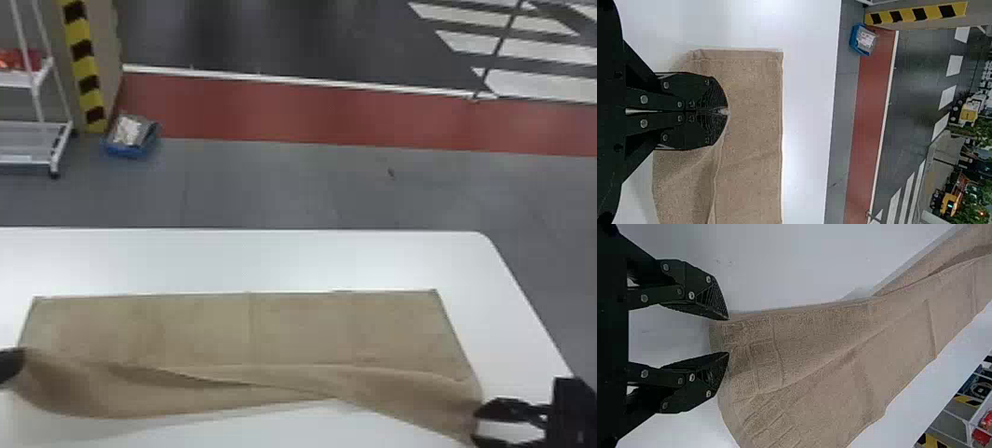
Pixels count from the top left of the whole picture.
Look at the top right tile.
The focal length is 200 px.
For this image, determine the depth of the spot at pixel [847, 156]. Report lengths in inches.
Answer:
93.8
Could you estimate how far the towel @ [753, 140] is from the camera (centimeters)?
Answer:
38.2
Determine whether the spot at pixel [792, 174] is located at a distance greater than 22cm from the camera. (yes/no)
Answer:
Yes.
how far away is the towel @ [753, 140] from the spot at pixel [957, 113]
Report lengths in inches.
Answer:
350.8
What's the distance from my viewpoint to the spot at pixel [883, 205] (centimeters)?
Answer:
384.8
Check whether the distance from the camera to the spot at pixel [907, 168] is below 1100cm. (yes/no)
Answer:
Yes.
